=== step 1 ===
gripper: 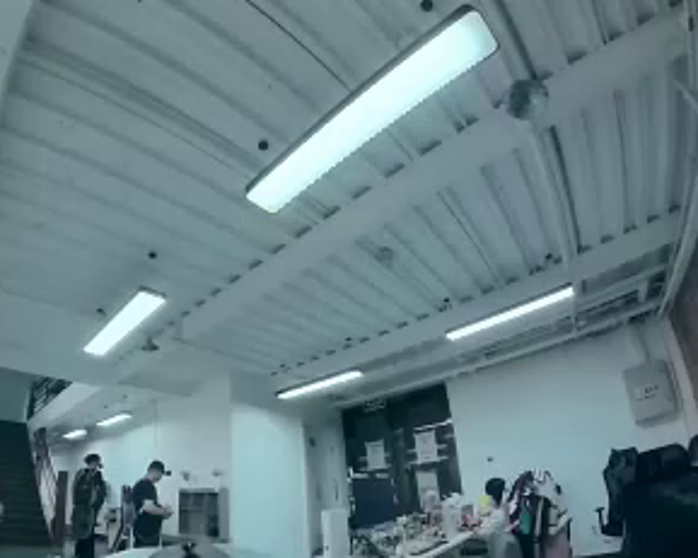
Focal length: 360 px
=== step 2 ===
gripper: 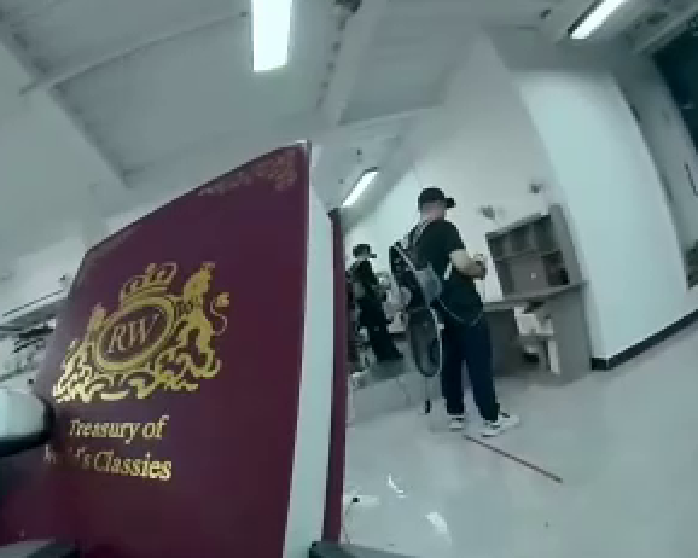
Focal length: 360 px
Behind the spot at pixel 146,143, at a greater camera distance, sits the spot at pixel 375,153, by 2.27 metres.
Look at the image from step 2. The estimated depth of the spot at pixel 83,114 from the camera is 2.09 metres.
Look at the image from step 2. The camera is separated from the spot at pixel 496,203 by 3.73 metres.
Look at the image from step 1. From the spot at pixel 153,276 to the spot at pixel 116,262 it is 0.33 metres.
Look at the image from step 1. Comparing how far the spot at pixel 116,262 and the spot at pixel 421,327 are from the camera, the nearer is the spot at pixel 116,262.
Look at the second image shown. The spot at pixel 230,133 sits 3.34 metres from the camera.
